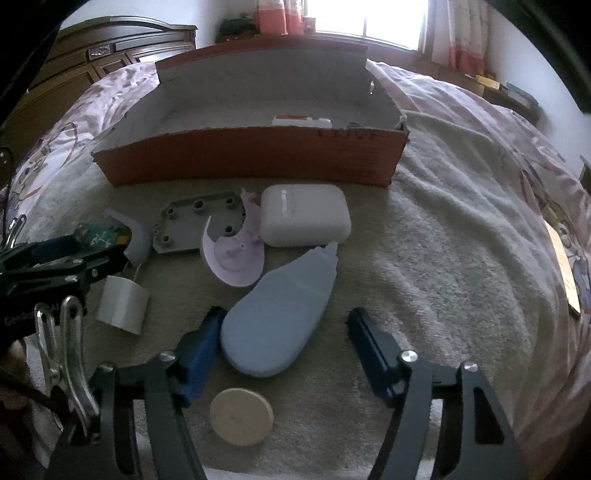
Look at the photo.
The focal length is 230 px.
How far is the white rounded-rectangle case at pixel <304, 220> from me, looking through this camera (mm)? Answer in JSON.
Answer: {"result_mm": 127}
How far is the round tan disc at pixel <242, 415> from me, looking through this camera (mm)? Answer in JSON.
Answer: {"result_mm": 84}
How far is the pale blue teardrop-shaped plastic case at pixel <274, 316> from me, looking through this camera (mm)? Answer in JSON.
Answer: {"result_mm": 104}
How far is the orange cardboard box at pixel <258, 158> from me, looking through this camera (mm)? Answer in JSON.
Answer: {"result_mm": 152}
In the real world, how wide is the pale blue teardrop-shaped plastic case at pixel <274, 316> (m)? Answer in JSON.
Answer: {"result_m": 0.037}
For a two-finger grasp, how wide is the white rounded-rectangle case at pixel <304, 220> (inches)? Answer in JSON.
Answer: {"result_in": 2.1}
